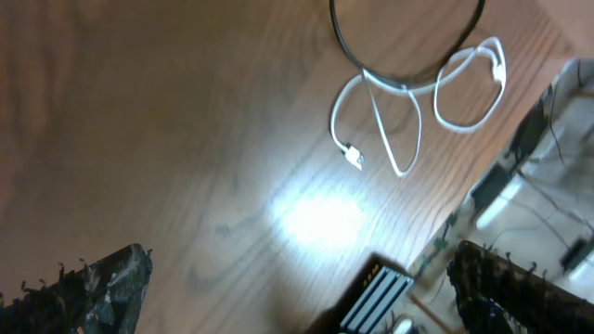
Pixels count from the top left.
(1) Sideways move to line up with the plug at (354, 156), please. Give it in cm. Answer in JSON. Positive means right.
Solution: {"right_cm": 6.6}
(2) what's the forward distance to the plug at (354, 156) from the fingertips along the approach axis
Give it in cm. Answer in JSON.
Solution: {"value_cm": 24.5}
